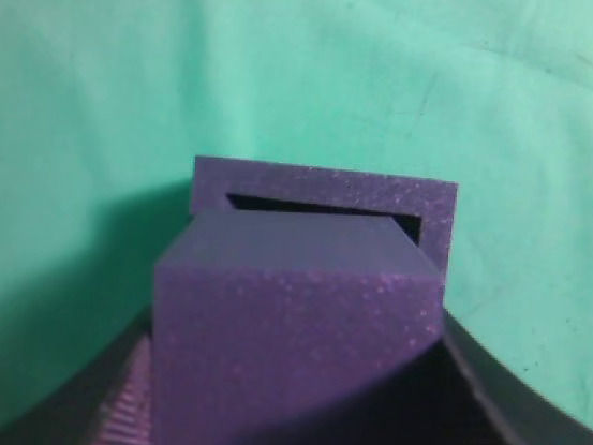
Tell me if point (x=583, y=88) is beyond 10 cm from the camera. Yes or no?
yes

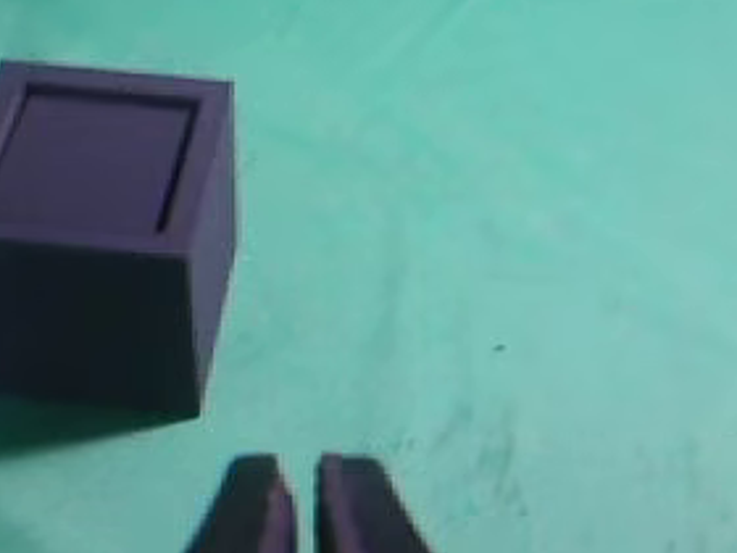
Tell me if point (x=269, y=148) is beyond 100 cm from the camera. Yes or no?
no

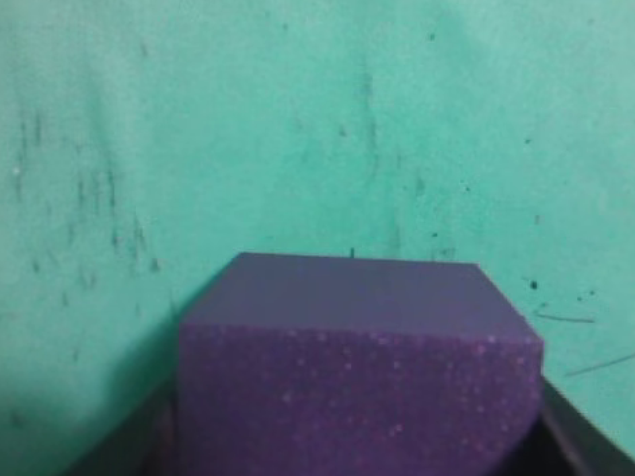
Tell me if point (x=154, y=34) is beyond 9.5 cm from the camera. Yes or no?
yes

